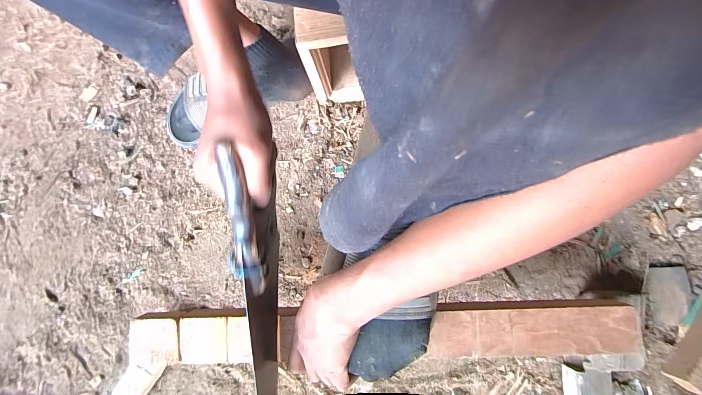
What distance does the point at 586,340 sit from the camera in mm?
360

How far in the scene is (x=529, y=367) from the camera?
1.497 feet

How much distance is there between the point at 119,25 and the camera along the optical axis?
37.2 cm

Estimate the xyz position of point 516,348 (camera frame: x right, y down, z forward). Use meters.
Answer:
(0.179, 0.163, 0.362)

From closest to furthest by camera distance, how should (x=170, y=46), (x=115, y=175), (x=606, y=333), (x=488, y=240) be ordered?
(x=488, y=240), (x=606, y=333), (x=170, y=46), (x=115, y=175)

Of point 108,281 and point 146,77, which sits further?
point 146,77

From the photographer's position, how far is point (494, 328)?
1.200ft

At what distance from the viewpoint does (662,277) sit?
1.480 feet

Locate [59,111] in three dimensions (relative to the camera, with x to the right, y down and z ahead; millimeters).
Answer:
(-520, -153, 597)

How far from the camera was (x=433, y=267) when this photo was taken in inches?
8.85

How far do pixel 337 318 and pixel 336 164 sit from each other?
0.297 metres

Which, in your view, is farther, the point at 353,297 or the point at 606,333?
the point at 606,333

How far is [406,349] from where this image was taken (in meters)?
0.323

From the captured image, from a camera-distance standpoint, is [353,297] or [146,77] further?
[146,77]

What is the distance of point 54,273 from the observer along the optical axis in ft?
1.732

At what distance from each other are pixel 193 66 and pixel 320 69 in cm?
28.0

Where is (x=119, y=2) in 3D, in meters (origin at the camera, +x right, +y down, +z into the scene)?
(-0.237, -0.199, 0.342)

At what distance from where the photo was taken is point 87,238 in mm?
540

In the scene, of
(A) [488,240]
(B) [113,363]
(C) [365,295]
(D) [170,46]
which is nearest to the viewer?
(A) [488,240]

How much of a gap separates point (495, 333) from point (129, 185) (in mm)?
587

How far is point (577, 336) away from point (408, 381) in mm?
222

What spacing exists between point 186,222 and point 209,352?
0.236 m

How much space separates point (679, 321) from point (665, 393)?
9.5 cm
